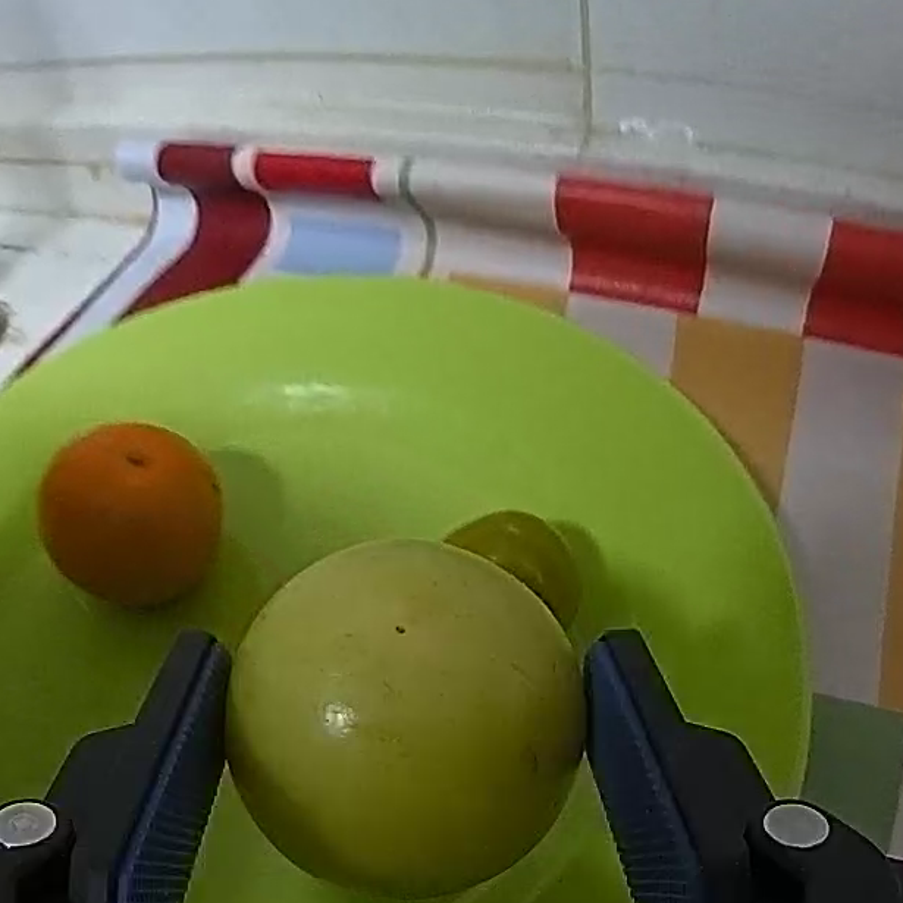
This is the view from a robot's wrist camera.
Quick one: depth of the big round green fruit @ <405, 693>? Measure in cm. 9.9 centimetres
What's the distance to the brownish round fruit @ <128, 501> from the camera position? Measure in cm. 17.7 centimetres
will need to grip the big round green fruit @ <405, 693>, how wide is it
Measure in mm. 44 millimetres
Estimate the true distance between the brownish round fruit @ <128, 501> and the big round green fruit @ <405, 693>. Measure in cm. 9.7 centimetres
